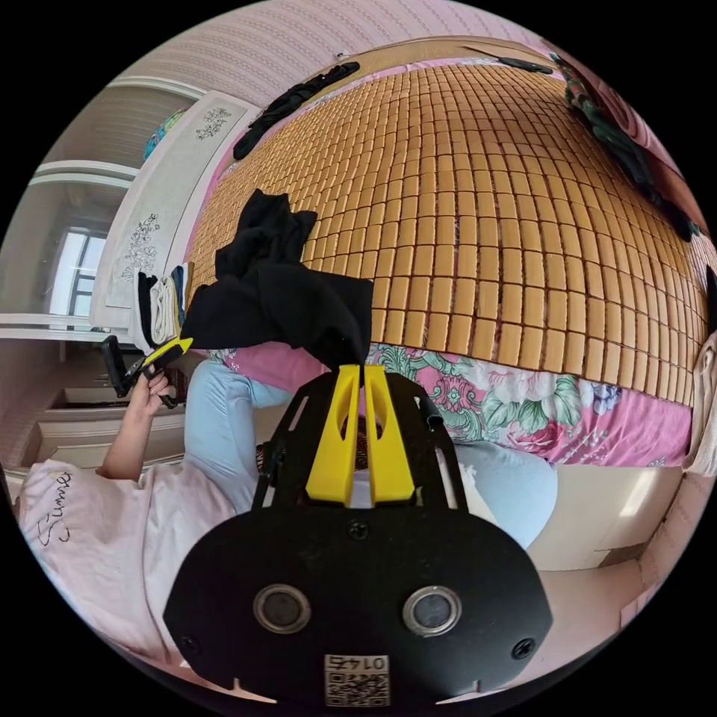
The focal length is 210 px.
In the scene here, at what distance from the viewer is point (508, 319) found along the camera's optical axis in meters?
0.16

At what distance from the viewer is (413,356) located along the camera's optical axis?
20.6cm

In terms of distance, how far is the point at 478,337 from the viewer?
17.0 cm

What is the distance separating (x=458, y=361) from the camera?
18.4 centimetres

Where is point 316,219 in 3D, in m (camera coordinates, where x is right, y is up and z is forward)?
(-0.069, 0.225, 0.274)

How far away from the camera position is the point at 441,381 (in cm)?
19.3

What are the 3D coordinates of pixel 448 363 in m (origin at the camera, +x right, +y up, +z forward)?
(0.084, 0.001, 0.189)

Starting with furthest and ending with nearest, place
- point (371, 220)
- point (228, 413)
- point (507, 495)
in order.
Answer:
point (228, 413) > point (371, 220) > point (507, 495)

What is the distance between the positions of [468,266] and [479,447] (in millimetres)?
181

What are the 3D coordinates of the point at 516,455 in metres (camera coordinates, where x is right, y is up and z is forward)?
(0.152, -0.088, 0.158)

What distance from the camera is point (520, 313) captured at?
0.15 metres

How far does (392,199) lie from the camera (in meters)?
0.21

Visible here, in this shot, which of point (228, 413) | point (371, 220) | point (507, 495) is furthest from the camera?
point (228, 413)

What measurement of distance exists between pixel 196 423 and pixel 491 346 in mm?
534

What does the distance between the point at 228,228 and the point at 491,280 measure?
2.175ft

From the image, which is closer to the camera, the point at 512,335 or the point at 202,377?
the point at 512,335

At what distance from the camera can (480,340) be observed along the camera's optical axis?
0.554ft

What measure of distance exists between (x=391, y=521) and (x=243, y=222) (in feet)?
1.58

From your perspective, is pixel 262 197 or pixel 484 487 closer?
pixel 484 487

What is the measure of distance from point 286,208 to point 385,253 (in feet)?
0.78

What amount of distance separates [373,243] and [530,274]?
173 mm

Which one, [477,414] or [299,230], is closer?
[477,414]

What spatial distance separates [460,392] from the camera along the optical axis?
0.18 meters
